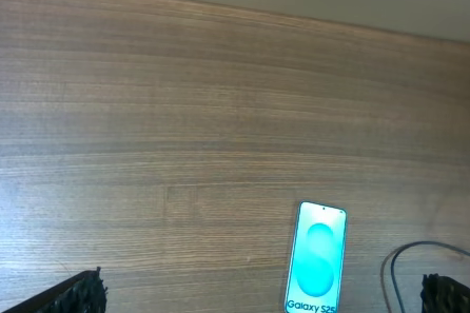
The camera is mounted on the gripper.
the phone at (317, 254) horizontal offset from tool tip (cm): 6 to the right
fingertips to the phone at (317, 254) along approach axis (cm): 29
